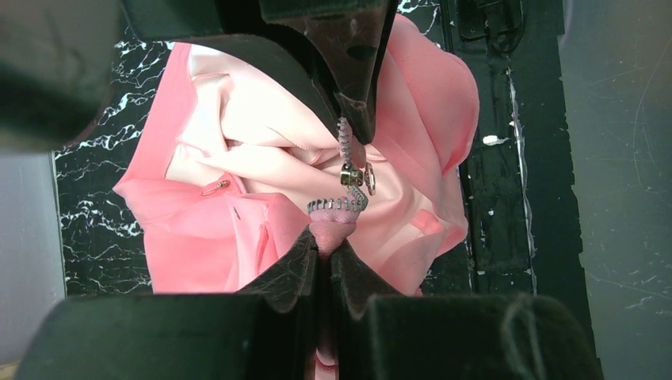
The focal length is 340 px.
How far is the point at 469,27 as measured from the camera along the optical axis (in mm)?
432

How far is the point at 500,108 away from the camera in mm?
425

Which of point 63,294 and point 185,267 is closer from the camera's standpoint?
point 185,267

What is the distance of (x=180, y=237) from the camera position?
1.625ft

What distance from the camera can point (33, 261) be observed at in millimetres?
606

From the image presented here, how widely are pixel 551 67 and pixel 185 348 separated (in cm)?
49.7

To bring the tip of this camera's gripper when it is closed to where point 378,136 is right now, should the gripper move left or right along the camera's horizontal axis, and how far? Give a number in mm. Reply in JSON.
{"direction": "right", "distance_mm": 31}

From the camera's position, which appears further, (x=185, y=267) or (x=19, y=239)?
(x=19, y=239)

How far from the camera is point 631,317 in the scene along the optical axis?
387 millimetres

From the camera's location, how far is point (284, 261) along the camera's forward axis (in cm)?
10.1

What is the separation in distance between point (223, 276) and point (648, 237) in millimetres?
515

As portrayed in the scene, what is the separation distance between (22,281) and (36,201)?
142mm

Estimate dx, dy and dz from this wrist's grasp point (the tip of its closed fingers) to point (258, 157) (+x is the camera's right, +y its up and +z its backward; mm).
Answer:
(-94, 67, -315)

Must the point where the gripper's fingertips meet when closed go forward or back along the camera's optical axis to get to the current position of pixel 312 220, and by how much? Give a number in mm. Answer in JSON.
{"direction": "back", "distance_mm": 30}

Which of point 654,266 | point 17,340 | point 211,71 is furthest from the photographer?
point 17,340

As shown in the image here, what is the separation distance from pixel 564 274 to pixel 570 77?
0.234 meters

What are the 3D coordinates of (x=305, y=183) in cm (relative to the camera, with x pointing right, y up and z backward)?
(-3.2, 1.3, -45.3)

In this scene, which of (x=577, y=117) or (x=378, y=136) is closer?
(x=378, y=136)

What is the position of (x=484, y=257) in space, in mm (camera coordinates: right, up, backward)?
(197, -82, -433)

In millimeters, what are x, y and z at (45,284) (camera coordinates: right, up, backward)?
(-520, -167, -619)

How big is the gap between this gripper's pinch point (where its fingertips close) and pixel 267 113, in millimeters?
328

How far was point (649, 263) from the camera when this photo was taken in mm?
383

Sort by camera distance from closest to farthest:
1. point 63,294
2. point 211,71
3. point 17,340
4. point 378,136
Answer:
point 378,136 → point 211,71 → point 17,340 → point 63,294

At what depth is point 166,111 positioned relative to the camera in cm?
55.4

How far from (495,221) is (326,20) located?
0.418 m

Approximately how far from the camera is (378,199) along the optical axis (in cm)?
44.4

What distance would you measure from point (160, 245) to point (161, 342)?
52.5 centimetres
